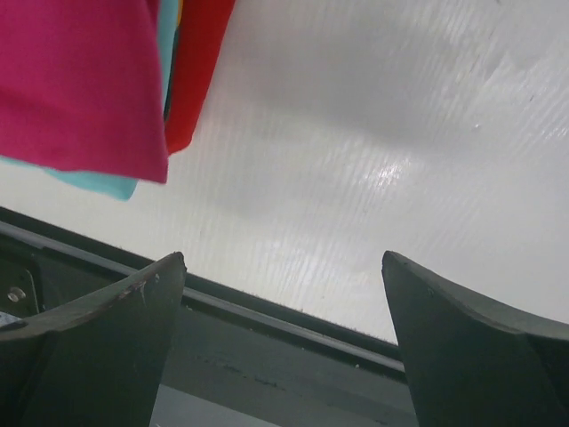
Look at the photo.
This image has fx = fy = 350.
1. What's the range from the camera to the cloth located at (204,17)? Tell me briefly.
Maybe 0.155m.
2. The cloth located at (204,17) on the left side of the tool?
Yep
